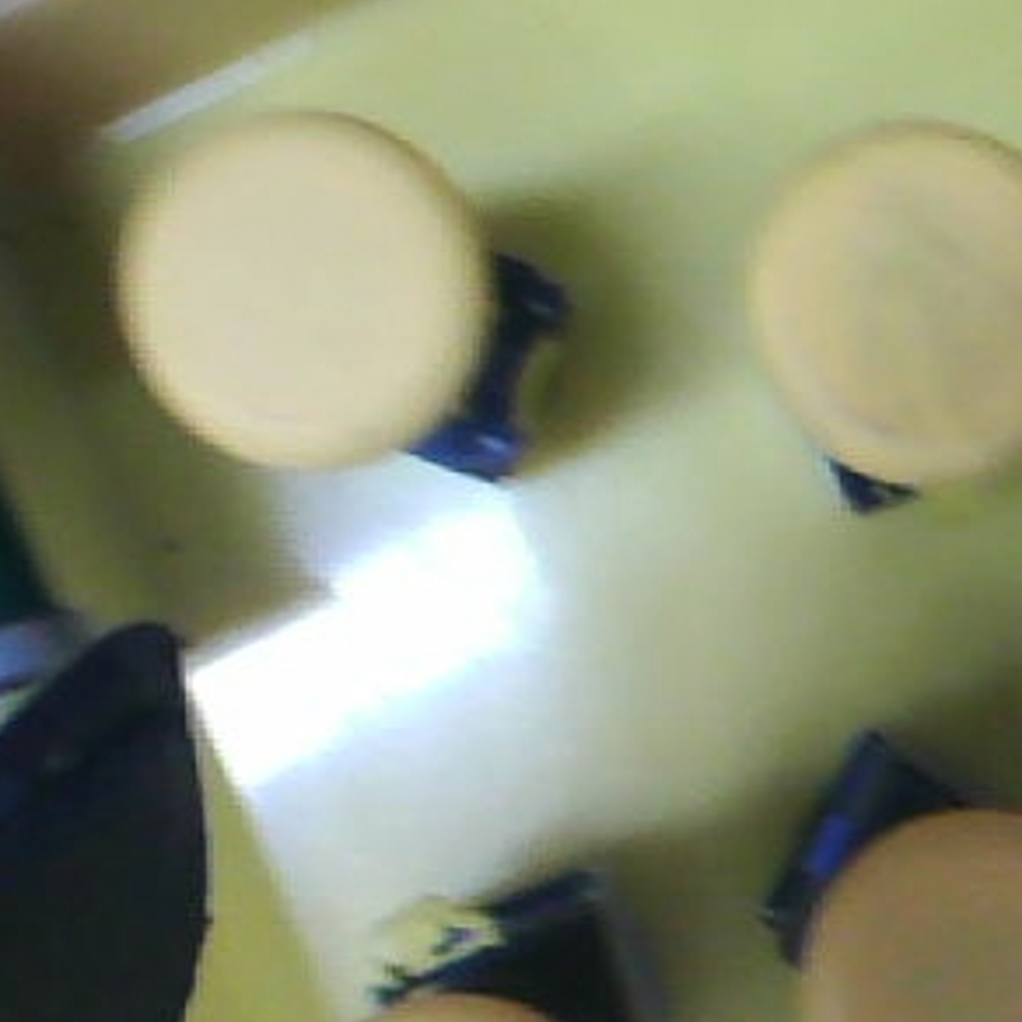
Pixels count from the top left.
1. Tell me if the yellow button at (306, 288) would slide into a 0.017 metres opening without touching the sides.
No
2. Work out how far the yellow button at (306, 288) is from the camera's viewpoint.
In camera coordinates, the yellow button at (306, 288) has a depth of 0.181 metres.
